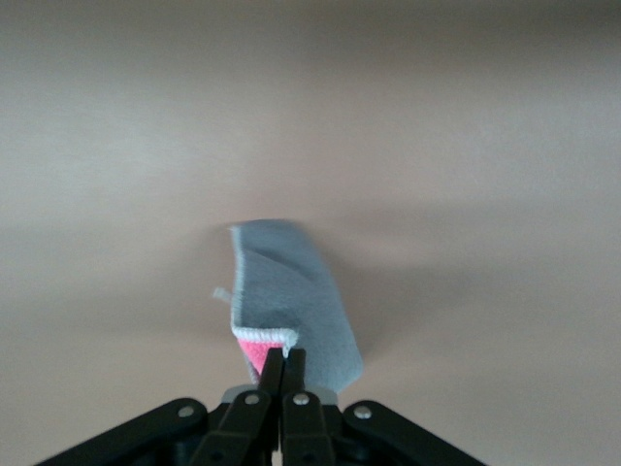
What is the true 3D distance from pixel (72, 345) to pixel (447, 406), in centimeters? Format: JSON
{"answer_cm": 40.8}
From this vantage point, how far off is pixel (447, 406), in centimeters? Format: JSON
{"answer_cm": 41.4}
Estimate the camera's range to pixel (333, 242). In centimeters, please. Format: JSON
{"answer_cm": 38.4}
How far do you reckon pixel (333, 242) is from pixel (79, 411), in centimeters? Format: JSON
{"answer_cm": 32.5}
What's the depth of pixel (80, 209) in this frame, in centimeters? Format: JSON
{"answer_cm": 36.7}
I want to know how far pixel (79, 411) is from the camera. In centimeters, please. Format: JSON
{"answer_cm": 39.7}
Depth of pixel (72, 345) from the viewer, in centimeters? Format: JSON
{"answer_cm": 38.6}
What distance separates pixel (56, 182) from the camera, in centimeters? Format: JSON
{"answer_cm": 36.2}
